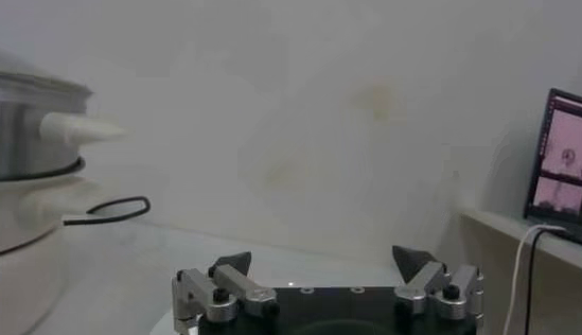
From the camera, how far is the point at (448, 41)?
a: 69.1 centimeters
b: 116.3 centimeters
Answer:
a
Is the gap between the camera and the point at (111, 107) smaller than 120 centimeters?
a: Yes
b: No
Answer:
a
How far away from the viewer does the point at (190, 184) sit?
a: 42.7 centimeters
b: 66.0 centimeters
Answer:
b
Give me the depth of the point at (274, 98).
a: 66.2 centimeters
b: 135.8 centimeters
Answer:
a
the depth at the point at (457, 180)?
a: 72.7 centimeters
b: 114.1 centimeters
c: 179.0 centimeters
d: 46.4 centimeters
Answer:
a
Find the distance between the point at (142, 58) and the camera.
a: 63.6 centimeters
b: 103.3 centimeters
Answer:
a
